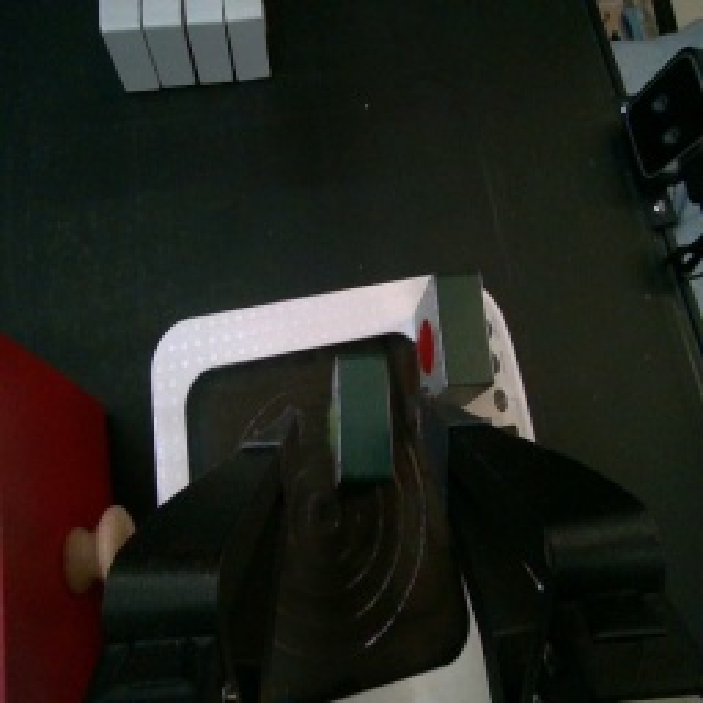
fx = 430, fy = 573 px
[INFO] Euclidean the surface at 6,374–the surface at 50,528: 4.1 cm.
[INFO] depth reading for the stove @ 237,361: 20.1 cm.
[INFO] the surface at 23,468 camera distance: 13.2 cm.
